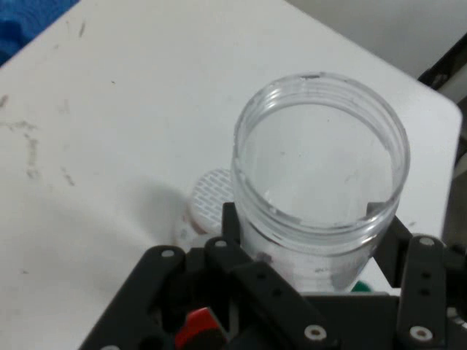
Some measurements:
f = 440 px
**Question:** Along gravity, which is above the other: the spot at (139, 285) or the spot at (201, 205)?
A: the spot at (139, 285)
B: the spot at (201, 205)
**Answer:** A

